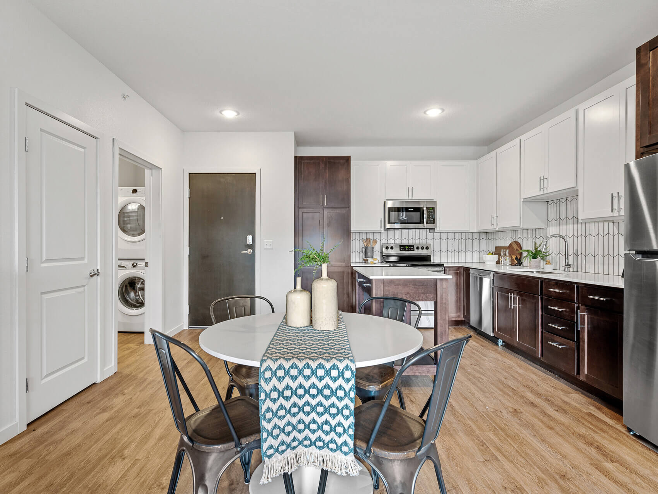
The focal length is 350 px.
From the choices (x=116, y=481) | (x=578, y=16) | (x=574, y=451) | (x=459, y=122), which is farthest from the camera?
(x=459, y=122)

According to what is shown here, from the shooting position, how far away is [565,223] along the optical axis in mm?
3916

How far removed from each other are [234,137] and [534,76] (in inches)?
132

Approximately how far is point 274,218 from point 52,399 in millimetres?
2904

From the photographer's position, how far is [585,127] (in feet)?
10.2

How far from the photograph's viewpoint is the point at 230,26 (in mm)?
2341

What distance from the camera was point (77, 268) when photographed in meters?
2.47

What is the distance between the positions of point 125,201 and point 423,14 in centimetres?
389

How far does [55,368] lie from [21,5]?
7.53 ft

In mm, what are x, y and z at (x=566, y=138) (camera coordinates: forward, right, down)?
(3367, 2208, -1012)

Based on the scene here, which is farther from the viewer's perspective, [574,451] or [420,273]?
[420,273]

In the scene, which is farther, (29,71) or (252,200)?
(252,200)

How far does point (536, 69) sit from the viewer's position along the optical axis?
119 inches

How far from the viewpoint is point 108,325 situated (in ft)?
9.35

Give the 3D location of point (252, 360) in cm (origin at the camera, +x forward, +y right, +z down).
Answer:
(123, -28, 40)

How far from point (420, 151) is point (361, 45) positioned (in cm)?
313

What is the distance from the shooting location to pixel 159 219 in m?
3.89

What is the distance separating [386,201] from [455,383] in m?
2.88

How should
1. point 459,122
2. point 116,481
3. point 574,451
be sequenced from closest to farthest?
point 116,481 → point 574,451 → point 459,122

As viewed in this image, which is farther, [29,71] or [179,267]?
[179,267]

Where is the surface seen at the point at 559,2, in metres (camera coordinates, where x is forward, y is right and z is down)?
(2.20, 1.40, -1.49)

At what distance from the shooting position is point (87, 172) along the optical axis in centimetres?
259

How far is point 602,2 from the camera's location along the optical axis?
2.22 m
